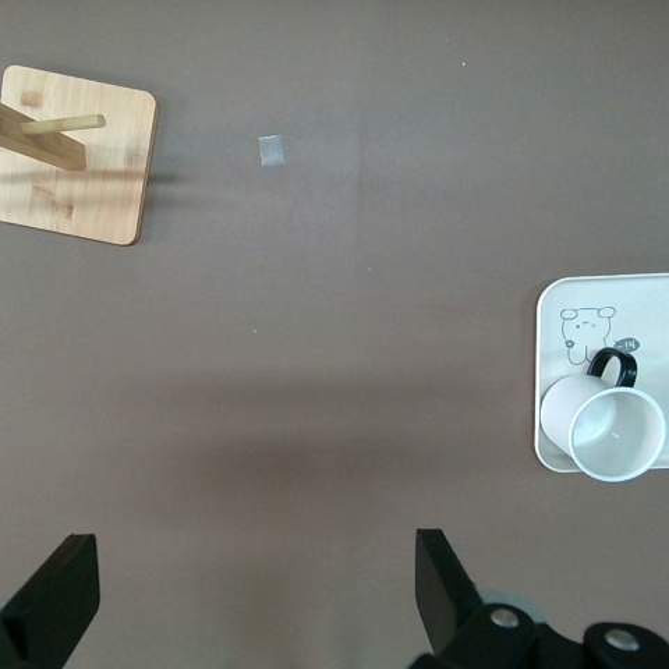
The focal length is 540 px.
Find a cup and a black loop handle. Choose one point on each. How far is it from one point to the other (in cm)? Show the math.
Cup: at (611, 425), depth ≈ 58.7 cm
Black loop handle: at (598, 365), depth ≈ 57.5 cm
Difference across the image ≈ 6.9 cm
Depth difference = 58.7 - 57.5 = 1.2 cm
Total distance = √(difference across the image² + depth difference²) = √(6.9² + 1.2²) = 7.0 cm
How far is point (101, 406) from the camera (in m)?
0.613
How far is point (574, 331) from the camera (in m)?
0.591
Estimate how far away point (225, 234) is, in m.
0.582
